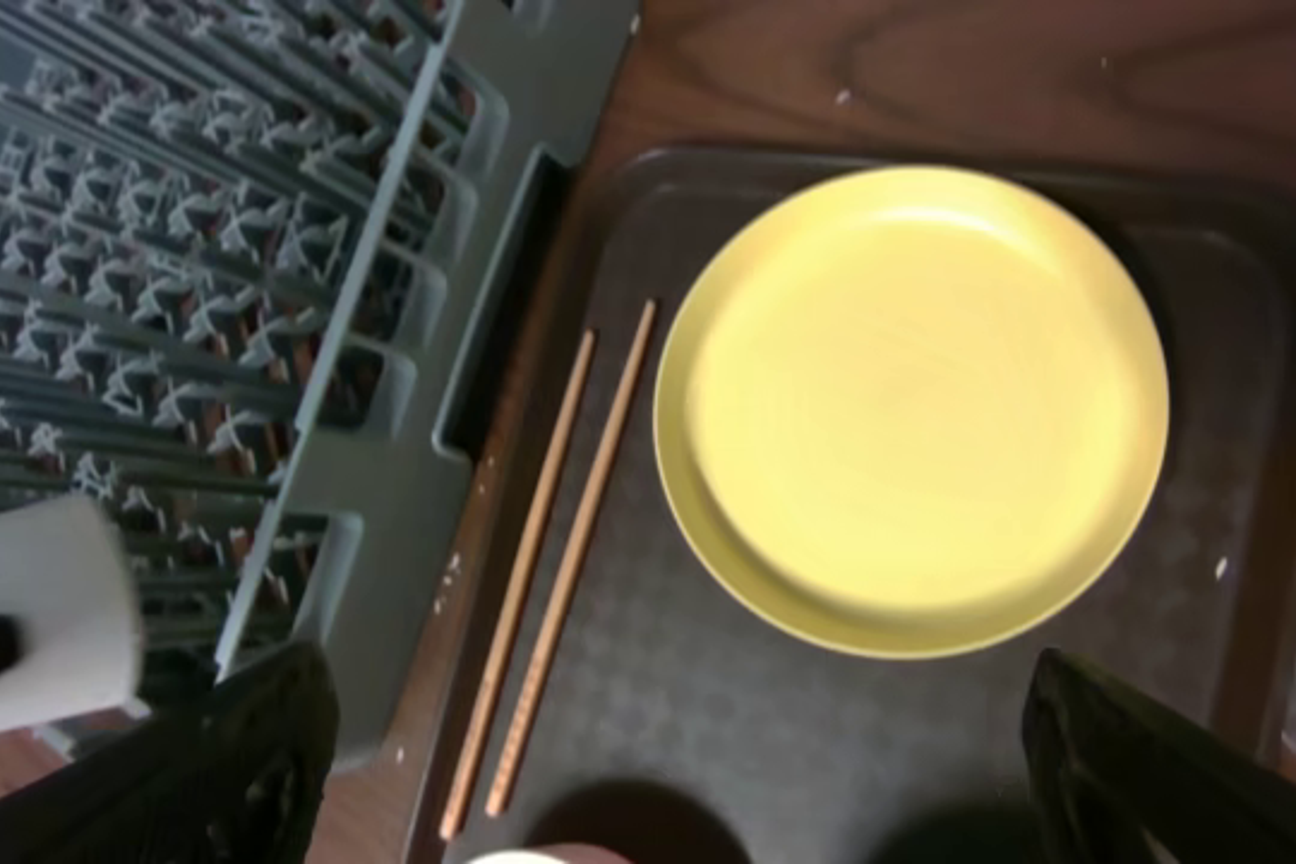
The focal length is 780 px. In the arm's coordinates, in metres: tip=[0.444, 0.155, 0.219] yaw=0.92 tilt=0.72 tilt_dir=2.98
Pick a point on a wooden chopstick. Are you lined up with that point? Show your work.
Wooden chopstick: at (577, 543)
Going straight down, the gripper lands at: (894, 627)
Gap right in the picture ≈ -0.137 m
Gap up in the picture ≈ 0.033 m
Picture right, in the arm's axes = (cos(yaw), sin(yaw)) = (cos(0.92), sin(0.92)) = (0.606, 0.796)
Picture up, in the arm's axes = (-sin(yaw), cos(yaw)) = (-0.796, 0.606)
Move = gap right * picture right + gap up * picture up = -0.137 * (0.606, 0.796) + 0.033 * (-0.796, 0.606) = (-0.109, -0.089) m
Target = tip + move = (0.444, 0.155) + (-0.109, -0.089) = (0.335, 0.066) m
Distance to move = sqrt((-0.109)^2 + (-0.089)^2) = 0.141 m
Lined up (within 0.02 m)? 0.141 >= 0.02, so no
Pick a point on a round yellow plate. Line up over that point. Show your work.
Round yellow plate: at (913, 380)
Going straight down, the gripper lands at: (894, 627)
Gap right in the picture ≈ 0.011 m
Gap up in the picture ≈ 0.094 m
Picture right, in the arm's axes = (cos(yaw), sin(yaw)) = (cos(0.92), sin(0.92)) = (0.606, 0.796)
Picture up, in the arm's axes = (-sin(yaw), cos(yaw)) = (-0.796, 0.606)
Move = gap right * picture right + gap up * picture up = 0.011 * (0.606, 0.796) + 0.094 * (-0.796, 0.606) = (-0.068, 0.066) m
Target = tip + move = (0.444, 0.155) + (-0.068, 0.066) = (0.376, 0.221) m
Distance to move = sqrt((-0.068)^2 + 0.066^2) = 0.095 m
Lined up already (within 0.02 m)? 0.095 >= 0.02, so no
